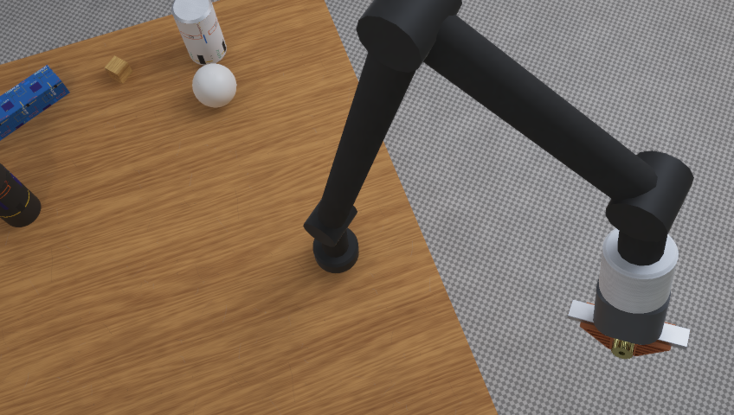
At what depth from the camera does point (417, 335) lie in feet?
3.44

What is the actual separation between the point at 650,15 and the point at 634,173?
5.399ft

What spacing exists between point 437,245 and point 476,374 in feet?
2.44

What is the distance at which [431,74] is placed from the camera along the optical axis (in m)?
1.96

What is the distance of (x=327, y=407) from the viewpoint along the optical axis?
101.1cm

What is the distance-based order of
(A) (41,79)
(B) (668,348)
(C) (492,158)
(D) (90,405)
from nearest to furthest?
1. (B) (668,348)
2. (D) (90,405)
3. (A) (41,79)
4. (C) (492,158)

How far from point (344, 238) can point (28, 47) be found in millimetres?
1459

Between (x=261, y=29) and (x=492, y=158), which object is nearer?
(x=261, y=29)

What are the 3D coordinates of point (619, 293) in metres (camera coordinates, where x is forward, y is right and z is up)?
(0.664, 0.234, -0.080)

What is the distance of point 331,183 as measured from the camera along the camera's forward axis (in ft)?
2.67

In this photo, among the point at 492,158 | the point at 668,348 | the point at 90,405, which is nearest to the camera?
the point at 668,348

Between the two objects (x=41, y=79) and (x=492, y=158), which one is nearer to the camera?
(x=41, y=79)

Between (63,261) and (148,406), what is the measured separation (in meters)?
0.27

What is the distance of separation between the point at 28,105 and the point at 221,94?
32.6 cm

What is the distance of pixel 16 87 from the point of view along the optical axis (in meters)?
1.20

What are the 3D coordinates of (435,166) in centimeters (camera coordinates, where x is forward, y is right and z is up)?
(184.1, 17.7, 10.6)

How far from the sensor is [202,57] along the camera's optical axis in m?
1.23

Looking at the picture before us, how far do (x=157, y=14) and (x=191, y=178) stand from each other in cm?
108.4

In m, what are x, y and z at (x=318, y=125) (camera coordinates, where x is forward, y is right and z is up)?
(1.198, -0.081, 0.137)

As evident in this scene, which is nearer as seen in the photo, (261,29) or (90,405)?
(90,405)

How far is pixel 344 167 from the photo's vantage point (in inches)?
29.20

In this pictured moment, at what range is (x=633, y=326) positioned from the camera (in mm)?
700

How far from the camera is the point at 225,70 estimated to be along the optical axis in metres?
1.17
